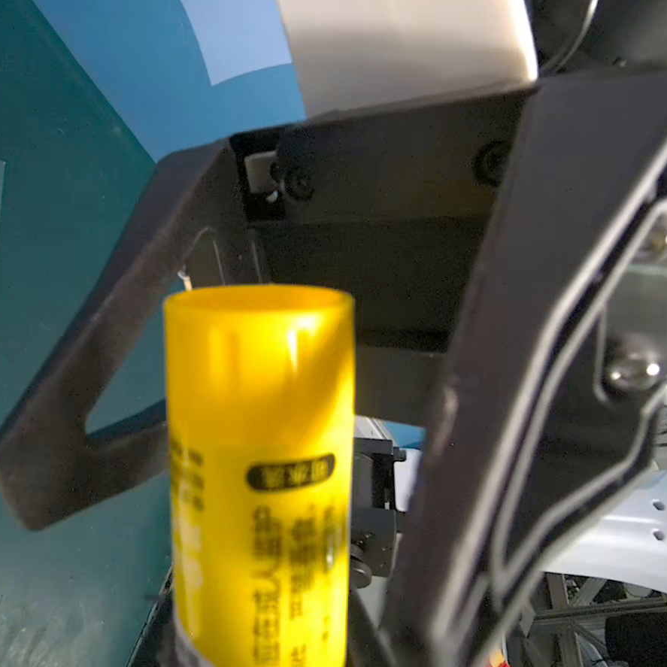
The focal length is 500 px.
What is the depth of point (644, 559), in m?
0.316
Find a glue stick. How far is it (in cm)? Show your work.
Location: (284, 625)
Endpoints: (171, 503), (350, 503)
Apparent size = 350 - 171 = 179 px
Real size: about 2.6 cm
Distance = focal length * real size / apparent size = 500 * 2.6 / 179 = 7.3 cm
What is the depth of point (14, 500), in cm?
9.2
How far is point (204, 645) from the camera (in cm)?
7.0
